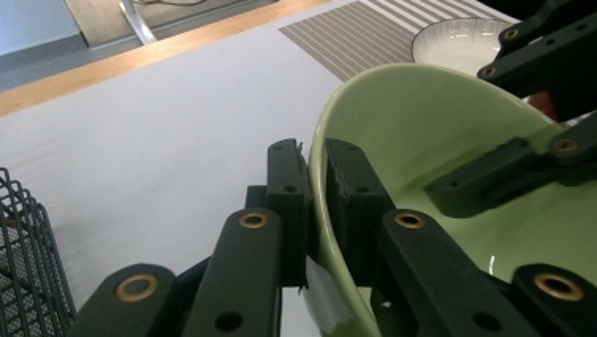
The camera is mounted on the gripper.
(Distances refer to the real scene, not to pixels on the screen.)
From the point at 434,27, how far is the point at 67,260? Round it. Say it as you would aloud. forty-six centimetres
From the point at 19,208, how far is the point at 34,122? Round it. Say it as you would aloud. fifteen centimetres
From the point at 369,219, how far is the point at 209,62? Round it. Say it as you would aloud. forty centimetres
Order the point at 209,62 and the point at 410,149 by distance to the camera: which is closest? the point at 410,149
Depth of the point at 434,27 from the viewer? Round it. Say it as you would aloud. forty-three centimetres
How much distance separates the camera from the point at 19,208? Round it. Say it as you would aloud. twenty-six centimetres
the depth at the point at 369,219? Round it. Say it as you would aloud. eight centimetres
